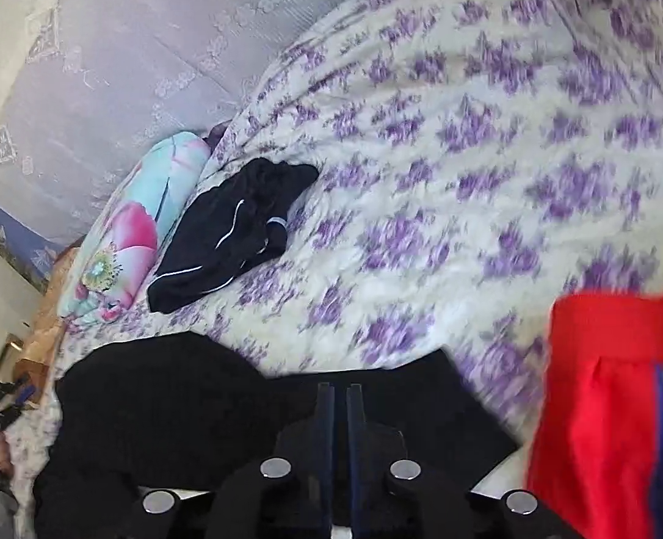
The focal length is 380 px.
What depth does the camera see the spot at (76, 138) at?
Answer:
31.8 inches
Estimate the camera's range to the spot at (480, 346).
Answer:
8.6 inches
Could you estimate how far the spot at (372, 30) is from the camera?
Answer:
17.9 inches
